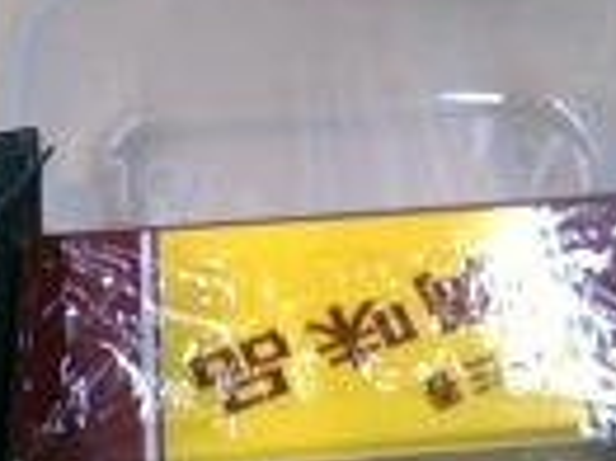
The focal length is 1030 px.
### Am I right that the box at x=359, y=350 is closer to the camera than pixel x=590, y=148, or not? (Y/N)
Y

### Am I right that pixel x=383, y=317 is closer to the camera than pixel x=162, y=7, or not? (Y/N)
Y

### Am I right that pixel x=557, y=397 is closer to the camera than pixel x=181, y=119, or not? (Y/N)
Y

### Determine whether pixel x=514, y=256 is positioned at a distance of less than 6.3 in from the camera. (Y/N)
Y

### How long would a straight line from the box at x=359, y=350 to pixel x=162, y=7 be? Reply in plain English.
The distance of the box at x=359, y=350 from pixel x=162, y=7 is about 6.4 in.

